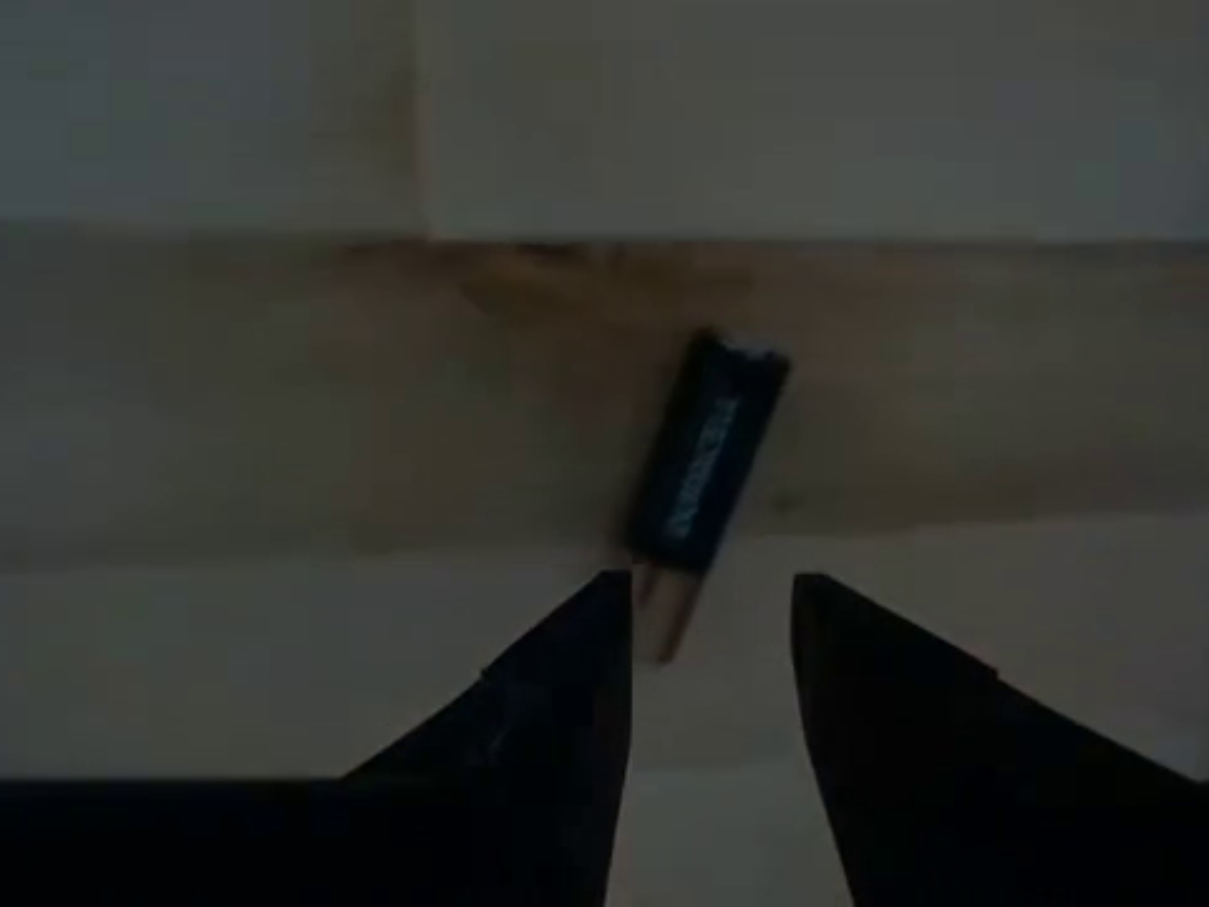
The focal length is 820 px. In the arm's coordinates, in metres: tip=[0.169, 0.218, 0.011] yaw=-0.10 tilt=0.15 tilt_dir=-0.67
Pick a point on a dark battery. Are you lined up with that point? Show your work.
Dark battery: at (706, 479)
Where the gripper would land: (700, 542)
Gap right in the picture ≈ 0.000 m
Gap up in the picture ≈ 0.010 m
Picture right, in the arm's axes = (cos(yaw), sin(yaw)) = (cos(-0.10), sin(-0.10)) = (0.995, -0.100)
Picture up, in the arm's axes = (-sin(yaw), cos(yaw)) = (0.100, 0.995)
Move = gap right × picture right + gap up × picture up = 0.000 × (0.995, -0.100) + 0.010 × (0.100, 0.995) = (0.001, 0.010) m
Target = tip + move = (0.169, 0.218) + (0.001, 0.010) = (0.170, 0.228) m
Distance to move = √(0.001² + 0.010²) = 0.010 m
Lined up (within 0.02 m)? 0.010 < 0.02, so yes
